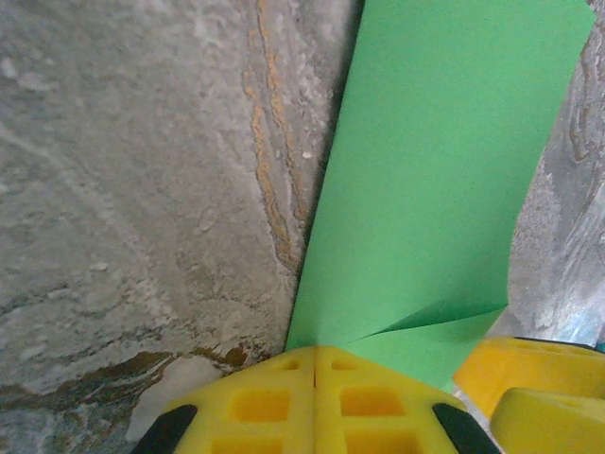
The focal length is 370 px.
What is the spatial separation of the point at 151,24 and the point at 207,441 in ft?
0.193

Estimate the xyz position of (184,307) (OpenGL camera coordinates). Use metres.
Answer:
(-0.022, -0.014, -0.066)

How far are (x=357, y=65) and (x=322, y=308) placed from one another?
5.4cm

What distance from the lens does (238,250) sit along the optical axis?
6.9cm

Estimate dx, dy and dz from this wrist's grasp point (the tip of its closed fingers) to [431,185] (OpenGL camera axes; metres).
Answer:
(0.031, 0.046, -0.004)

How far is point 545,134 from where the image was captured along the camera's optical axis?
126mm

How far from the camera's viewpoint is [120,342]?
0.201 ft

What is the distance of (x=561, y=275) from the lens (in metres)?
0.199

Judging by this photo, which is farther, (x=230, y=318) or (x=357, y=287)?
(x=357, y=287)

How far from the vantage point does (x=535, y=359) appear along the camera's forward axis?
0.463 ft

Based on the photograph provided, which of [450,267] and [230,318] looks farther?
[450,267]

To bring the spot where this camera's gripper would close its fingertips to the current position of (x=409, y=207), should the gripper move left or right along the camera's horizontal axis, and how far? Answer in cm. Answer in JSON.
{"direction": "right", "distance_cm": 2.5}

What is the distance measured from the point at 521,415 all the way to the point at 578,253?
0.142 metres

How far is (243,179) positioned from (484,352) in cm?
12.9

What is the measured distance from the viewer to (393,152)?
0.084 metres

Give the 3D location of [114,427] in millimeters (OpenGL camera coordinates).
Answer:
(-35, -36, -66)

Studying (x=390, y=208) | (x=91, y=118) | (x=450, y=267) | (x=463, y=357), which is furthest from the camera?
(x=463, y=357)

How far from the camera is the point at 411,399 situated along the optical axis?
64 mm

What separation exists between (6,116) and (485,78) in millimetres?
99

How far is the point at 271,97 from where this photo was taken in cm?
6.1

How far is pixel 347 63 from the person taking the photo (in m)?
0.068

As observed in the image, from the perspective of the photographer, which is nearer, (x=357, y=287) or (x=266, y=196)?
(x=266, y=196)

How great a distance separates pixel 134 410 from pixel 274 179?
0.163 ft

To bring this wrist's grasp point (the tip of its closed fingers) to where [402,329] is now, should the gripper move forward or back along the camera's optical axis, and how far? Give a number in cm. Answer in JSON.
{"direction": "forward", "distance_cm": 2.2}

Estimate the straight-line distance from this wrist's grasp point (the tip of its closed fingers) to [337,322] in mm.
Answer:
13

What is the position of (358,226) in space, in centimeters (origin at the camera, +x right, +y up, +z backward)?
(1.2, 0.0, -8.6)

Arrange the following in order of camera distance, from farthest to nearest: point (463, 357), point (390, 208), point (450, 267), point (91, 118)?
point (463, 357) > point (450, 267) > point (390, 208) > point (91, 118)
